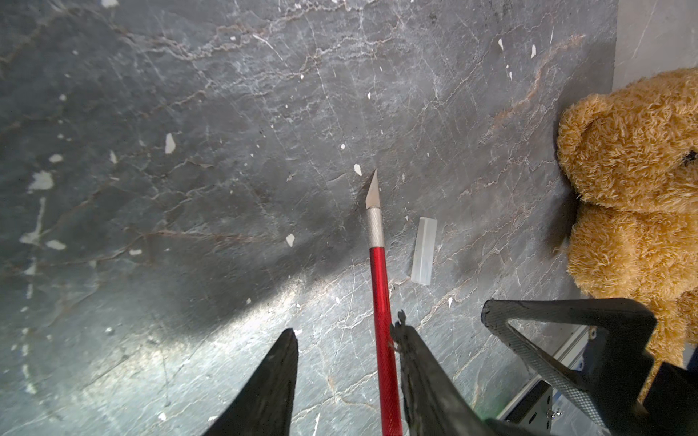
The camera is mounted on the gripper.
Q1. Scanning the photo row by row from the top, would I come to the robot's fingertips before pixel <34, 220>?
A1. no

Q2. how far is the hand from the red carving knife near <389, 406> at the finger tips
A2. 2.2 cm

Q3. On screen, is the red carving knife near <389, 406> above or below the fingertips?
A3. below

